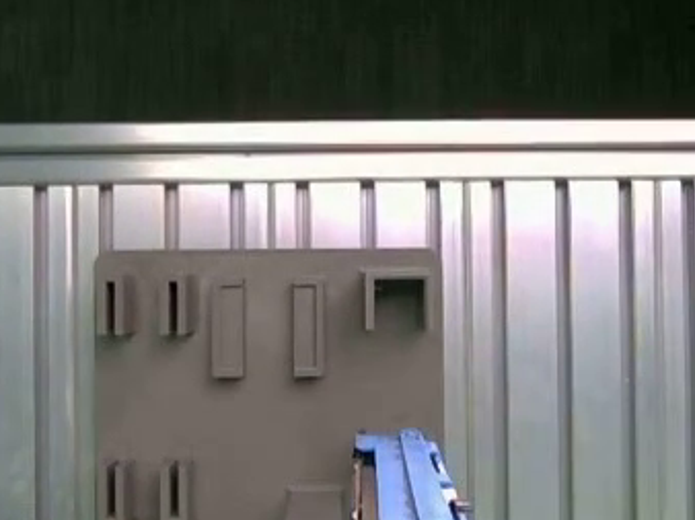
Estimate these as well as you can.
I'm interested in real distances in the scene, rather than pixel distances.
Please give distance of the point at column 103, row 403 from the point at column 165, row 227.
11.1 centimetres

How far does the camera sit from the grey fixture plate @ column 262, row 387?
48.1 centimetres

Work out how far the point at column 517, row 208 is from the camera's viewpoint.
50.0 centimetres

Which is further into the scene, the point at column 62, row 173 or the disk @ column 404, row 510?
the point at column 62, row 173

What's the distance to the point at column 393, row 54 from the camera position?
132.9 centimetres

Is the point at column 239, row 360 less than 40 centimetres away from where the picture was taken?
no

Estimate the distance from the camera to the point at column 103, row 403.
48.3 centimetres

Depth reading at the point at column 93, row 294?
48.0 centimetres

